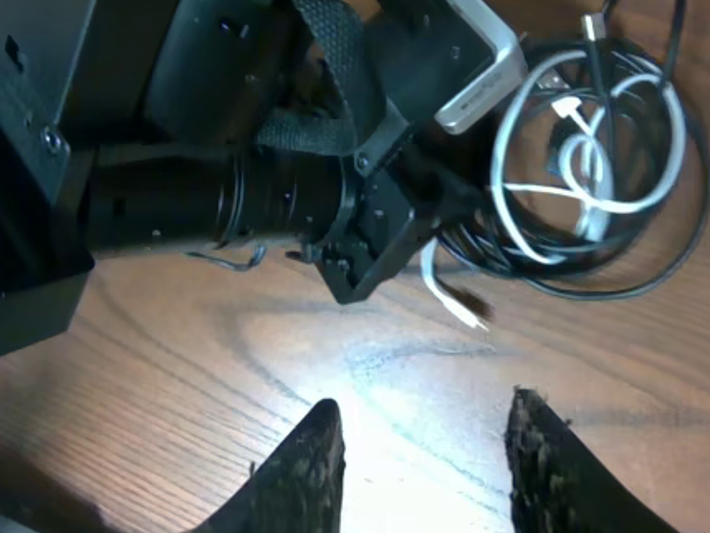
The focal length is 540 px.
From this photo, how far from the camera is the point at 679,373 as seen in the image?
11.12 inches

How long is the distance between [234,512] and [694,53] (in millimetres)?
338

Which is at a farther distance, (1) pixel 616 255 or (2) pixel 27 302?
(1) pixel 616 255

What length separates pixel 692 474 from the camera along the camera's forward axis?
0.279 m

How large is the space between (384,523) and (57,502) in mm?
235

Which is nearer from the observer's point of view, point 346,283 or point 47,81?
point 47,81

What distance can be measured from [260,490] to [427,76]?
16.3 cm

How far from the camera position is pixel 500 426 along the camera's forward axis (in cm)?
31.1

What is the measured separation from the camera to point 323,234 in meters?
0.226

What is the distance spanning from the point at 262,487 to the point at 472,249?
257 mm

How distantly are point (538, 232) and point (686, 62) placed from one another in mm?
128

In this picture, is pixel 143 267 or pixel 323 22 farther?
pixel 143 267

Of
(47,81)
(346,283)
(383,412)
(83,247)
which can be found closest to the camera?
(47,81)

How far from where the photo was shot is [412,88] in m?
0.193

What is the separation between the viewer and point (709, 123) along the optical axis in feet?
0.921

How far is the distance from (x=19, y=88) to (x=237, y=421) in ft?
0.875

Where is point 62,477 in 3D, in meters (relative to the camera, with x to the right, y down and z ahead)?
(-0.202, 0.147, 0.398)

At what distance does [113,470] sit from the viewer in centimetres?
38.6

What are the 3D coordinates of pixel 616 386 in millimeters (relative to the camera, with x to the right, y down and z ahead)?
(149, 68, 292)

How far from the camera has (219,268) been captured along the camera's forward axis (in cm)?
36.8

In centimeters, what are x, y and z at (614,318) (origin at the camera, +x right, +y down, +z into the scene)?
(14.9, 3.0, 29.3)

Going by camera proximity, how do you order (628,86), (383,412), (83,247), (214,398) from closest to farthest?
(83,247) → (628,86) → (383,412) → (214,398)

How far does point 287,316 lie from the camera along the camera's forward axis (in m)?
0.352
